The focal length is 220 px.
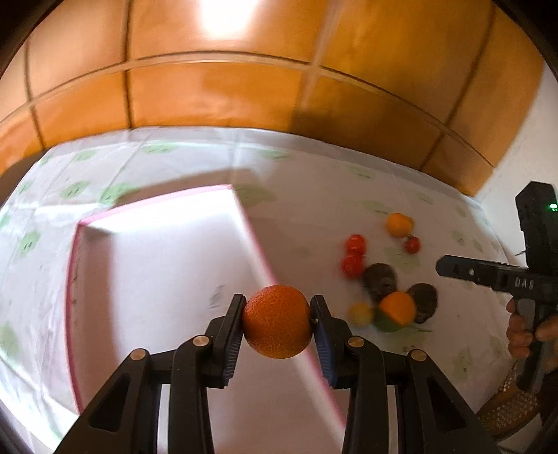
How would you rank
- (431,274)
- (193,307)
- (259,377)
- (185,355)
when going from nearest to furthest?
1. (185,355)
2. (259,377)
3. (193,307)
4. (431,274)

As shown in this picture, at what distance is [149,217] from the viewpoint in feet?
0.66

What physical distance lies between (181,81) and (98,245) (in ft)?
1.10

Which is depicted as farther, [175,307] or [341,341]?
[175,307]

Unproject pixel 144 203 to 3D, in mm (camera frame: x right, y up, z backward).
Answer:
(-141, 43, -192)

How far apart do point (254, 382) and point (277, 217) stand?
178mm

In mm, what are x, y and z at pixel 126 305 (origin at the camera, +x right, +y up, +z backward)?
(-134, -54, -151)

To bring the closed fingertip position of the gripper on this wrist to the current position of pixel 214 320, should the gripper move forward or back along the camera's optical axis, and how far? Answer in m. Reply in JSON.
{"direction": "back", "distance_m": 0.041}

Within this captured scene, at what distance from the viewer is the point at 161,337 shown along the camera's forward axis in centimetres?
14.4

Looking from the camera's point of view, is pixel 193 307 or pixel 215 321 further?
pixel 193 307

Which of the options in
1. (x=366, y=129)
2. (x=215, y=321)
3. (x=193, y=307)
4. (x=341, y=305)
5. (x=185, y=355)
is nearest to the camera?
(x=185, y=355)

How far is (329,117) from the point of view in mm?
386

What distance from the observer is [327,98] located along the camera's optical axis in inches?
13.85

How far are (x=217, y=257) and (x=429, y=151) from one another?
23.08 inches

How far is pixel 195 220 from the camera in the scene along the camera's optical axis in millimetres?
219

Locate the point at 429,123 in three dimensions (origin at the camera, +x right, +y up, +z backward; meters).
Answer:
(0.377, 0.299, -0.367)

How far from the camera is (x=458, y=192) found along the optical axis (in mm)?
514

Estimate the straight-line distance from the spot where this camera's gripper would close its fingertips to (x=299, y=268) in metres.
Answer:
0.09

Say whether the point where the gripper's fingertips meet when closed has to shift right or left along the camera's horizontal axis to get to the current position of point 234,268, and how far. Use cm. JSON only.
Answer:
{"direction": "left", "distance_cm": 4.0}

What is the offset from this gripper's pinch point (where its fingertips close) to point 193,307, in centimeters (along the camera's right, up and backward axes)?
(-7.1, -1.9, -3.6)

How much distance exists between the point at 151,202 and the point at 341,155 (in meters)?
0.35

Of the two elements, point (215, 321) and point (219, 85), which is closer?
point (215, 321)

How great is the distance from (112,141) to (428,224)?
64.3cm

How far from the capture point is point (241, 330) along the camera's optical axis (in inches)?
3.86

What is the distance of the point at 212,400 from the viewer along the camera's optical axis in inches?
4.90

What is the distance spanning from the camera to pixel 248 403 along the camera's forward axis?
129 mm
